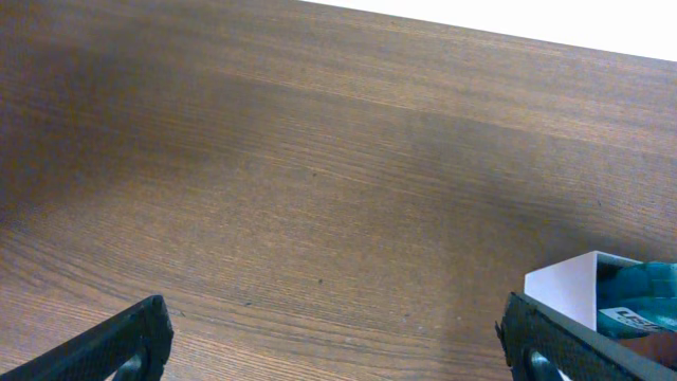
How far does the teal mouthwash bottle at 638,294 sit to either side of the jaws? Reply in plain English.
=> Should be 18.4 cm to the right.
Tell me whether the jaws would still fall short of the teal mouthwash bottle at 638,294 once pushed 20 cm along their axis. Write 1 for yes and 0 for no.
=> 0
